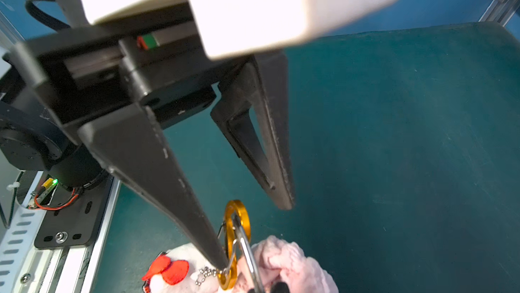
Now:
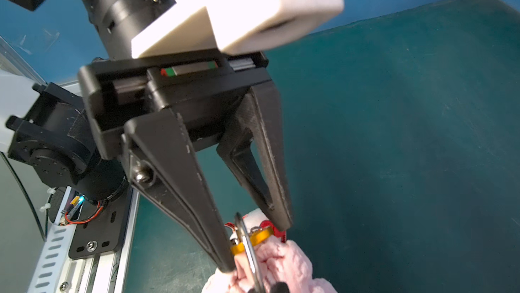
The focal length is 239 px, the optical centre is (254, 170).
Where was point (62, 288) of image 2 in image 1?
[23, 280]
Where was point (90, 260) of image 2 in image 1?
[58, 251]
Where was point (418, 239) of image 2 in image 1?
[405, 273]
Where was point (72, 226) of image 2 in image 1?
[41, 212]
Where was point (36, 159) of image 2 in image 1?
[2, 140]
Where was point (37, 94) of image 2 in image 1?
[7, 65]
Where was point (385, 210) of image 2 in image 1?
[375, 237]
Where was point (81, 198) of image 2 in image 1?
[55, 181]
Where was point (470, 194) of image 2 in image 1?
[460, 233]
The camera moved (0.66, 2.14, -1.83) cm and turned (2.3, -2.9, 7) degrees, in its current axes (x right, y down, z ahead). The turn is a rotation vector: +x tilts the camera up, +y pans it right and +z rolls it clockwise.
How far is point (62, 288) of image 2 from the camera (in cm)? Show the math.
Match in image 1: (23, 280)
Lens distortion: small, but non-square pixels can throw off triangulation
Depth ≈ 30.2 cm
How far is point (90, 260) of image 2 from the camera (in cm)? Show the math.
Match in image 1: (58, 251)
Lens distortion: small, but non-square pixels can throw off triangulation
Depth ≈ 32.1 cm
